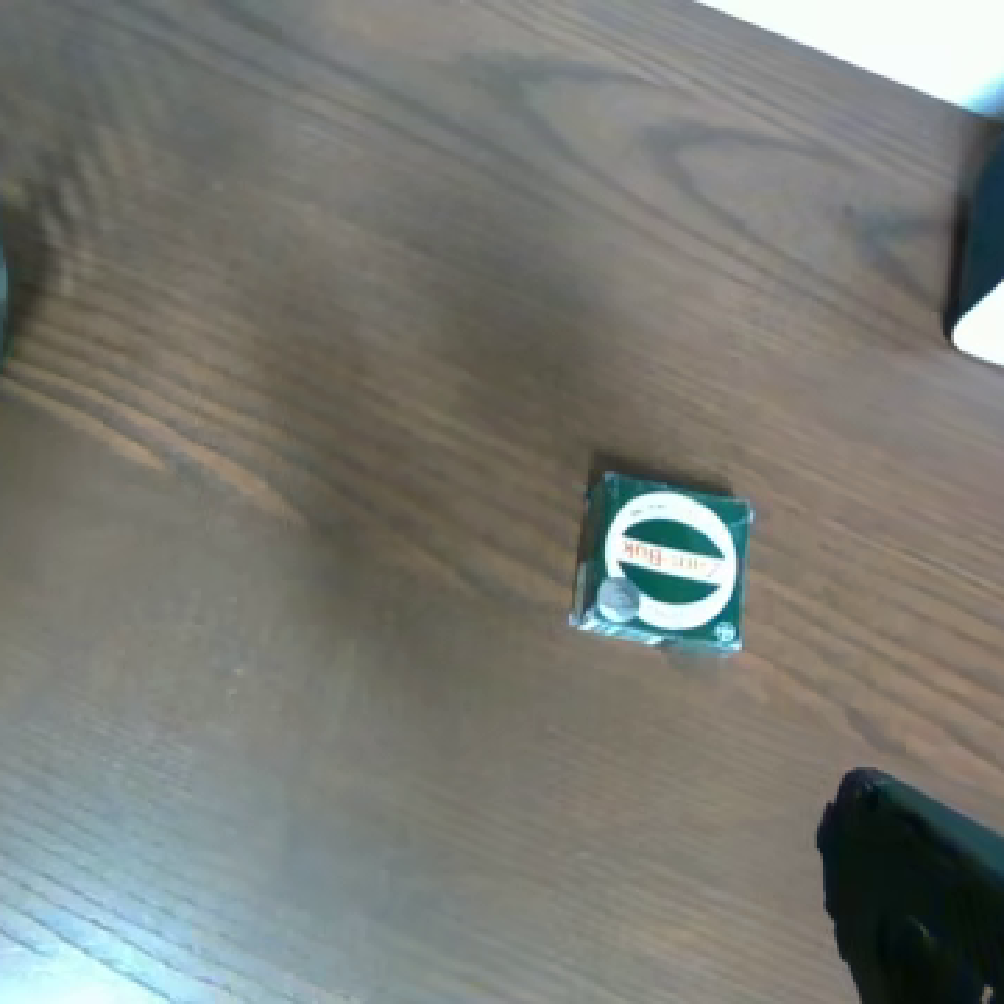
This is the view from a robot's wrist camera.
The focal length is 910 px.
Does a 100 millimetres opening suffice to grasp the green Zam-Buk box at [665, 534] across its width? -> yes
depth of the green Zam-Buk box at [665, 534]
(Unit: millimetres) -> 366 millimetres
